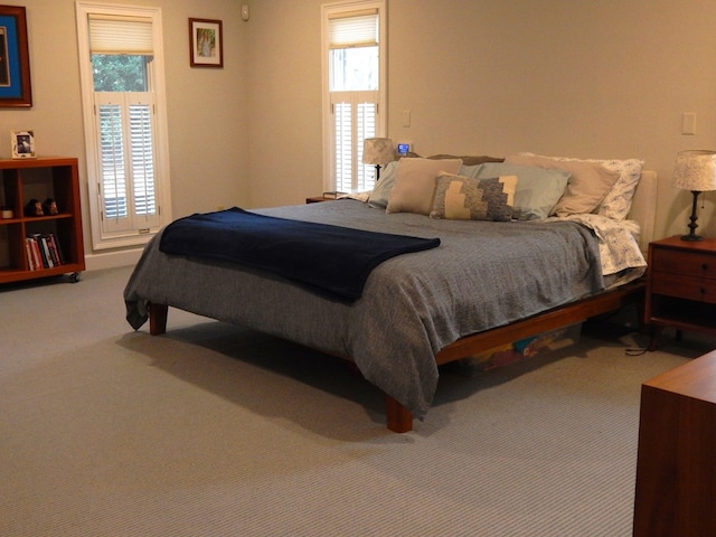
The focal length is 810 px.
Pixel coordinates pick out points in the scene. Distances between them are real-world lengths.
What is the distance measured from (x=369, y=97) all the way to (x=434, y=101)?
2.13 feet

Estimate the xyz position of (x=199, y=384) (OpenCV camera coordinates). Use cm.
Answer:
(-75, 55, 384)

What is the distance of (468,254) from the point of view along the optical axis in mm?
3562

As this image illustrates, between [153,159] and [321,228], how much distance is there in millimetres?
3048

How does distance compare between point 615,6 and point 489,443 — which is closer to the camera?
point 489,443

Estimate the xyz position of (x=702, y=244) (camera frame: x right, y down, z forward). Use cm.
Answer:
(175, -12, 414)

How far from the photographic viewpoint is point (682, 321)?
419cm

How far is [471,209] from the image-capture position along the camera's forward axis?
14.7 feet

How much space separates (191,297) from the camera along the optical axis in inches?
165

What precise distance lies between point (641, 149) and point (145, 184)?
12.9 ft

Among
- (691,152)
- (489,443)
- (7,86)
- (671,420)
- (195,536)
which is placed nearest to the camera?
(671,420)

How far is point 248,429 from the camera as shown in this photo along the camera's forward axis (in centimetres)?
331

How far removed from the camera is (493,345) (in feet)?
12.0

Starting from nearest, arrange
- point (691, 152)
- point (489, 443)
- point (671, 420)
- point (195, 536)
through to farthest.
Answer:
1. point (671, 420)
2. point (195, 536)
3. point (489, 443)
4. point (691, 152)

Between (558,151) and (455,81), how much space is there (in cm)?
96

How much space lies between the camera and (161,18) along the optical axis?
6555 mm

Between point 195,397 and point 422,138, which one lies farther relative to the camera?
point 422,138

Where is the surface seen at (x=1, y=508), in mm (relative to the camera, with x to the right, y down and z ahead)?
(-1171, 789, 2670)

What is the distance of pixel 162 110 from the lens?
6.66 m

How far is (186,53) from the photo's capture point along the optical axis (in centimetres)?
677

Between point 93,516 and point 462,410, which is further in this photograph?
point 462,410

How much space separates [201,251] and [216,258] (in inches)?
4.8

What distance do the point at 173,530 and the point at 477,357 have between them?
1793 mm
